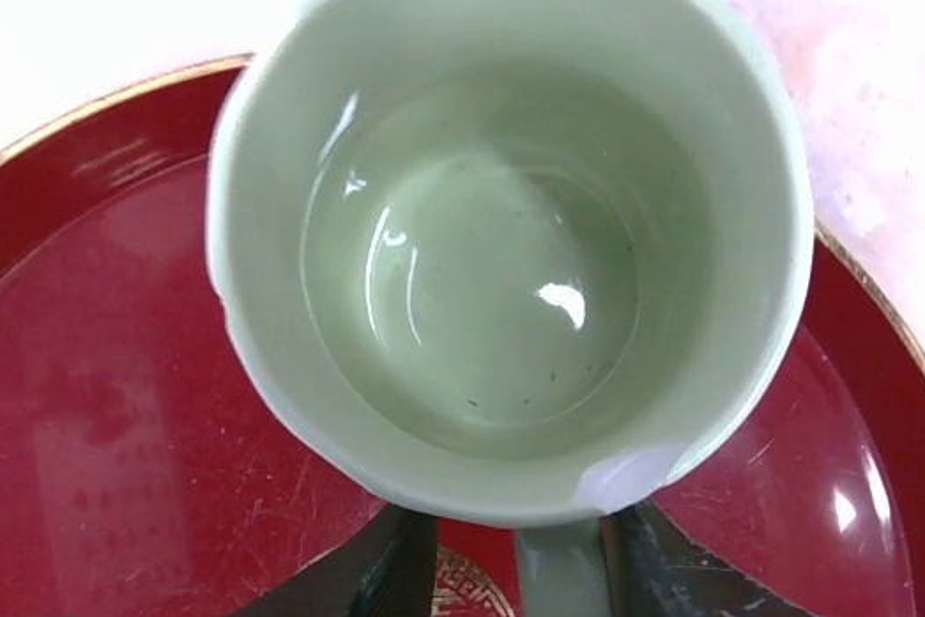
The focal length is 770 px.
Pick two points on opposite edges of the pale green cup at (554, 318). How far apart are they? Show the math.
Physical size ≈ 8.6 cm
Edge pixels: (212, 156), (749, 411)
Apparent size = √((749 - 212)² + (411 - 156)²) = 594 px
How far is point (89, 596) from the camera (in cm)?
19.7
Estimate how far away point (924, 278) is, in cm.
20.7
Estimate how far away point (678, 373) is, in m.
0.128
